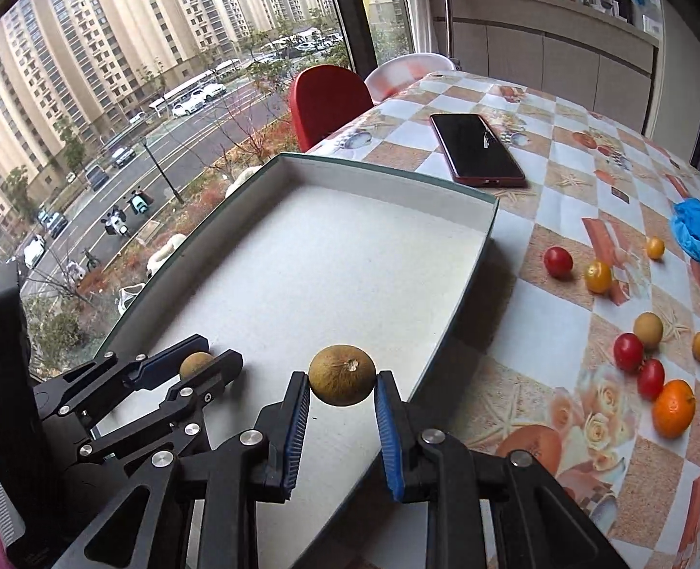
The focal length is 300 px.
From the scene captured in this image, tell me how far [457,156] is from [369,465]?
0.28 m

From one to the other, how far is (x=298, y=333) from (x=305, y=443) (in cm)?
7.0

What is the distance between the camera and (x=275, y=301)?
20.8 cm

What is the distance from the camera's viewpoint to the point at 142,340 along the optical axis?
0.677ft

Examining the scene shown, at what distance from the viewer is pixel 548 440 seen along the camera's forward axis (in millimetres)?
122

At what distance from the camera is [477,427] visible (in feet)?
0.45

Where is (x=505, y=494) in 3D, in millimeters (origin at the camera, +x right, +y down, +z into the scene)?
(43, 56, 59)

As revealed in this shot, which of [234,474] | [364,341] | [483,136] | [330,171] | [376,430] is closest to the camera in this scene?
[234,474]

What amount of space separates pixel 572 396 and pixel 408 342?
0.363ft

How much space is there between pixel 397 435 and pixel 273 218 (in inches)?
9.06

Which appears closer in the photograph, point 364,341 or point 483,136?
point 364,341

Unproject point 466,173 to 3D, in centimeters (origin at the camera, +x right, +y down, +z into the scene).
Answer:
(11.0, -10.6, 25.6)

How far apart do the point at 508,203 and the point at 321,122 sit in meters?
0.79

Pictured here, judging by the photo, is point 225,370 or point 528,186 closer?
point 225,370

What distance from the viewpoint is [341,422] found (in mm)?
150

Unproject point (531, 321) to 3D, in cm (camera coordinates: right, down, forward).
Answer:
(11.8, 2.2, 16.7)

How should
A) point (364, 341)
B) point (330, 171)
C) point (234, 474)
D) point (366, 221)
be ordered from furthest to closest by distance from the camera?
1. point (330, 171)
2. point (366, 221)
3. point (364, 341)
4. point (234, 474)

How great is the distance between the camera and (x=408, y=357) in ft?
0.55

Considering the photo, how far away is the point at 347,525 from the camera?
11.7 cm

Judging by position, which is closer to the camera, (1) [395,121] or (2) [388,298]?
(2) [388,298]

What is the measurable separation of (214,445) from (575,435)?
0.22m

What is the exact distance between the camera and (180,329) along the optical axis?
208mm

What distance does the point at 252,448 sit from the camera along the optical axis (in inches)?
2.82
